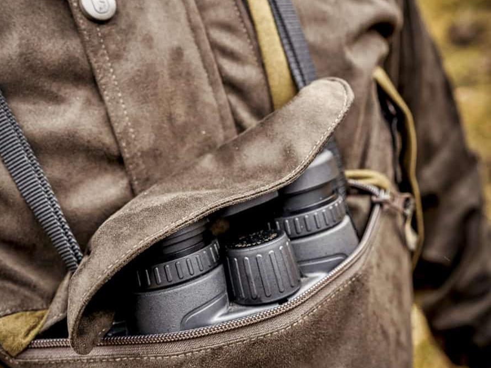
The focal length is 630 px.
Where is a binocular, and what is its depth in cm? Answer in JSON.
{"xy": [243, 255], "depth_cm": 32.9}
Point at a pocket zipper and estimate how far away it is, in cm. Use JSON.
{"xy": [256, 316], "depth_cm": 32.3}
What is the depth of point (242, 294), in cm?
33.2
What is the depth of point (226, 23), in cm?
39.6
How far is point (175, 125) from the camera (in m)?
0.371
